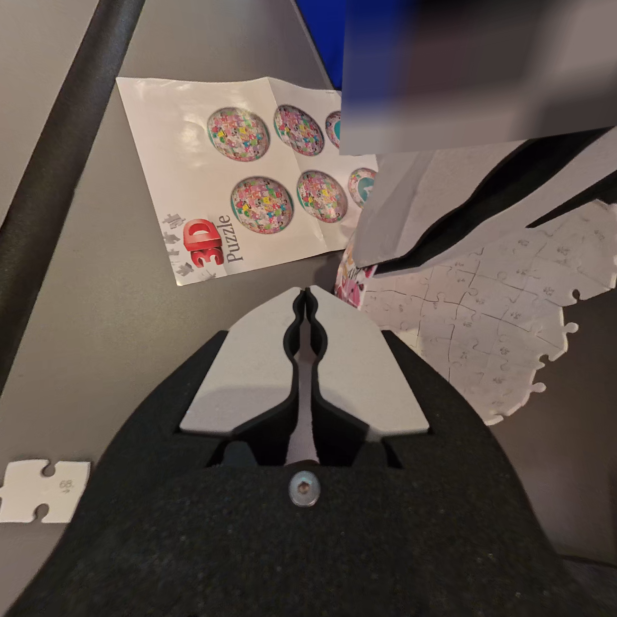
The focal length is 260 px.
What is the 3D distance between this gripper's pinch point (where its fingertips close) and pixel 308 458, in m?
0.11

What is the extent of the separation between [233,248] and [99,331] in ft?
0.29

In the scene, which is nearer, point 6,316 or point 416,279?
point 6,316

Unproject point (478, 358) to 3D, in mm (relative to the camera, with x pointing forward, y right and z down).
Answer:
(166, 109, 32)

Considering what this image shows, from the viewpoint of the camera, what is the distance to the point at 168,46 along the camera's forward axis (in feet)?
0.62

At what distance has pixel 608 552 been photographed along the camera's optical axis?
9.22 inches

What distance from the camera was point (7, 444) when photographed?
0.12 m

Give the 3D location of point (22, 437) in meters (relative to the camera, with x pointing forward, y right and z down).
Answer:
(0.121, -0.134, 0.060)

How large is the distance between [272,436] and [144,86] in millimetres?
238

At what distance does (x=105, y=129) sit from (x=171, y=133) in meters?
0.04

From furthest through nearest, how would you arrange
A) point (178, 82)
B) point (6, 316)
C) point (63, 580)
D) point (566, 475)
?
point (566, 475), point (178, 82), point (6, 316), point (63, 580)

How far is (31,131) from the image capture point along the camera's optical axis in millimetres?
149

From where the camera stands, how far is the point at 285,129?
0.20 meters

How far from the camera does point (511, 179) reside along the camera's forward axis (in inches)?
3.17

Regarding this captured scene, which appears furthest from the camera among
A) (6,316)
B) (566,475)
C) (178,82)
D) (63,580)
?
(566,475)

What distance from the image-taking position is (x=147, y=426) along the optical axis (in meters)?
0.06

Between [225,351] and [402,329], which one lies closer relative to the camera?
[225,351]

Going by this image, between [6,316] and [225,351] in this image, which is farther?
[6,316]

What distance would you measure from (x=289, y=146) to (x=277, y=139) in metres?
0.01

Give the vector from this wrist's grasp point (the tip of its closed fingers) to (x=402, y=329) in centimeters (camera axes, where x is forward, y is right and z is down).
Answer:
(5.6, 7.3, 2.6)

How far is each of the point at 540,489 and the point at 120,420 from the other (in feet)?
1.07

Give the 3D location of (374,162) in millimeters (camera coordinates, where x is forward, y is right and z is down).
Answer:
(236, 60, -134)

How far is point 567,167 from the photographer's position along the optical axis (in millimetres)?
72

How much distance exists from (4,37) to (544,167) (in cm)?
28.8

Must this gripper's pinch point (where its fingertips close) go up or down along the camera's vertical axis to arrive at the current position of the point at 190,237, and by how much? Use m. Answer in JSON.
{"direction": "up", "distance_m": 0.036}

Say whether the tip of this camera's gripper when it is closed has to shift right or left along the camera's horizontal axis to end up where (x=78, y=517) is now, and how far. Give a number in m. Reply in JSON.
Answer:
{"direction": "left", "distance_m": 0.042}

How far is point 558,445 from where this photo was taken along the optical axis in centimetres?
24.1
